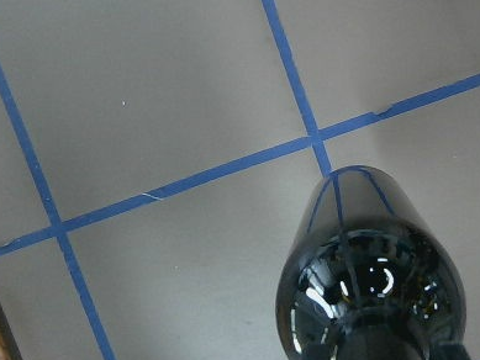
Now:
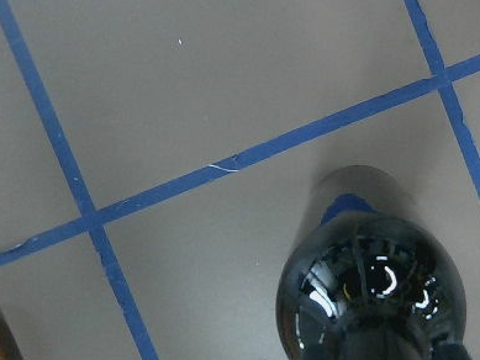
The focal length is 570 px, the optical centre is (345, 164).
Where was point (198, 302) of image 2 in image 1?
[132, 292]
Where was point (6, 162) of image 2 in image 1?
out of view
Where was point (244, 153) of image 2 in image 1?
[168, 186]
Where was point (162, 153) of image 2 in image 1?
[109, 183]
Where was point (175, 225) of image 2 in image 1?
[117, 235]
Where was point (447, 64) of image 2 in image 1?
[319, 127]
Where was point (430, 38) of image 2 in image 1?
[307, 108]
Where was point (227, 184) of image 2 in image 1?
[155, 208]
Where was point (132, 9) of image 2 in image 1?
[90, 78]
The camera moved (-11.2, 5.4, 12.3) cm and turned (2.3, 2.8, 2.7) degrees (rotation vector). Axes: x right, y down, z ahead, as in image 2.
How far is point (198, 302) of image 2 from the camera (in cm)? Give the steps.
Same point in image 1: (132, 292)
Lens distortion: small
Corrected for the turn = (132, 292) rotated by (-2.3, -2.8, -2.7) degrees = (104, 330)
Parallax in x = 104 - 198 = -94 px
Pixels from centre = 104 - 345 = -241 px
Depth = (focal length * move right - pixels from centre * move ahead) / parallax = (570 * (-11.2) - (-241) * 12.3) / (-94) = (-6384 - (-2964.3)) / (-94) = -3419.7 / (-94) = 36.4 cm
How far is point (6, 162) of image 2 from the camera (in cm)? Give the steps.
Same point in image 1: out of view, so can't triangulate
Estimated depth ≈ 36.1 cm
